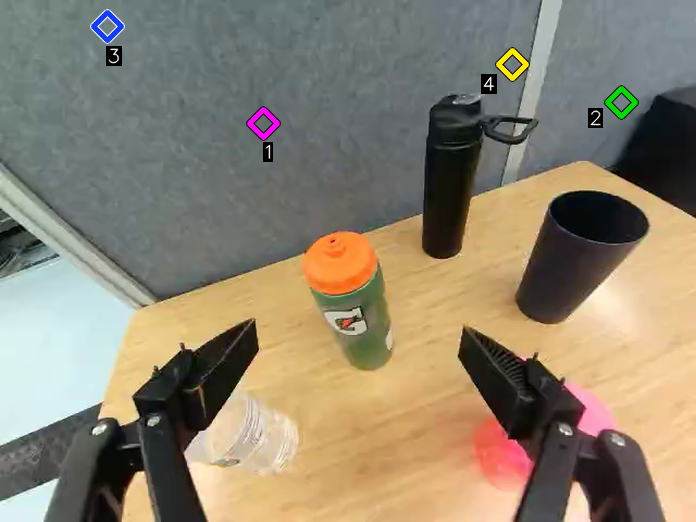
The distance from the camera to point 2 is 55.3 cm.
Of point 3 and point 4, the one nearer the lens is point 3.
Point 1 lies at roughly 39.1 cm from the camera.
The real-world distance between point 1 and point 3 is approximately 19.2 cm.
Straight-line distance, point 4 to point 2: 34.2 cm.
